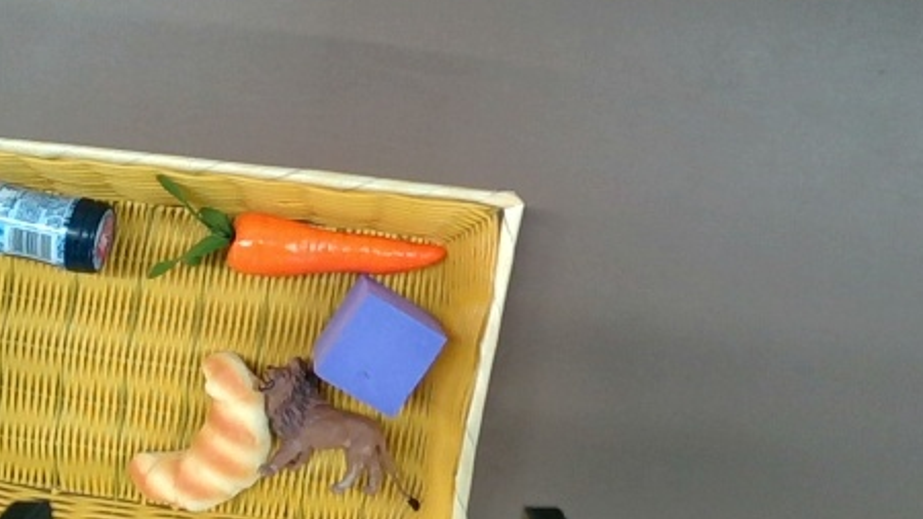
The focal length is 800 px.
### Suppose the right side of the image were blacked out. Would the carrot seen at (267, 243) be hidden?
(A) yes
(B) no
B

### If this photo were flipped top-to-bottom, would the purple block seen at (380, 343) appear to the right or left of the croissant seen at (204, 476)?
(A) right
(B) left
A

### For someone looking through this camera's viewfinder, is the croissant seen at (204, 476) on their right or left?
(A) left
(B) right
A

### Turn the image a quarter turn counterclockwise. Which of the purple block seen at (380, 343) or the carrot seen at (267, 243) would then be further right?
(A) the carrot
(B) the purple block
B

